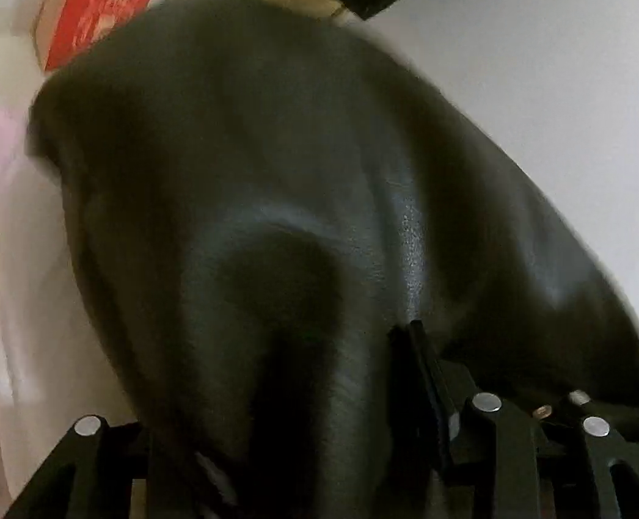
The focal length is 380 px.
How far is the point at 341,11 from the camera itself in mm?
1425

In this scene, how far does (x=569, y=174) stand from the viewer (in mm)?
1334

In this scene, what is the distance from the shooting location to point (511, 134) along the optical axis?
1.424 m

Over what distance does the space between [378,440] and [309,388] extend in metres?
0.024

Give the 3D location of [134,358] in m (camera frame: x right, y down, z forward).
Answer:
(-0.045, 0.024, 0.082)

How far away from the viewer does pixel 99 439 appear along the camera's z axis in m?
0.069

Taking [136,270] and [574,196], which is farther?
[574,196]

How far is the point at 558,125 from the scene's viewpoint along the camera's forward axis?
129.3 cm

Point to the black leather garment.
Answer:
(316,202)

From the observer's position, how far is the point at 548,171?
1.384 metres

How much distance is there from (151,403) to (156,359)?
1.1 cm

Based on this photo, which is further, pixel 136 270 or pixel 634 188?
pixel 634 188

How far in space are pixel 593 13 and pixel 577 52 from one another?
0.217 metres

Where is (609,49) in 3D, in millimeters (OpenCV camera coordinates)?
(1198, -877, 1043)

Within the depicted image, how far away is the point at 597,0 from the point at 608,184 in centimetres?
82.5

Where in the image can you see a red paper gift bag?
(96, 13)

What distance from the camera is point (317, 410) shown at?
0.268 feet

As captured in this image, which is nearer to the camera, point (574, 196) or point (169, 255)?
point (169, 255)

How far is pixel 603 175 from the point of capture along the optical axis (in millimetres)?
1249
